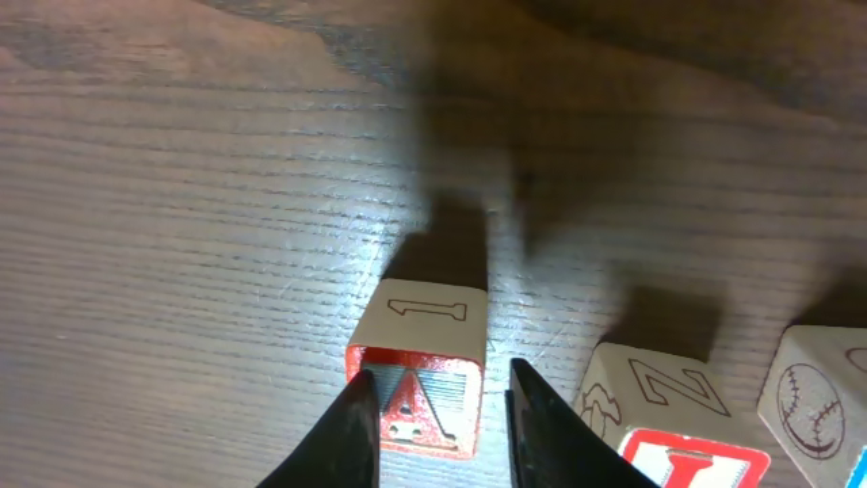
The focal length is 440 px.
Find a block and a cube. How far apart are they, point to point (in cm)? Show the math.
Block: pixel (420, 338), depth ≈ 9.6 cm
Cube: pixel (814, 392), depth ≈ 9.9 cm
Gap in the image plane ≈ 9.1 cm
Depth gap = 9.9 - 9.6 = 0.3 cm
Straight-line distance = √(gap in the image plane² + depth gap²) = √(9.1² + 0.3²) = 9.1 cm
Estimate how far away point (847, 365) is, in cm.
9.5
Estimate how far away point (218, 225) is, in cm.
11.9
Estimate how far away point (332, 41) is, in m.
0.098
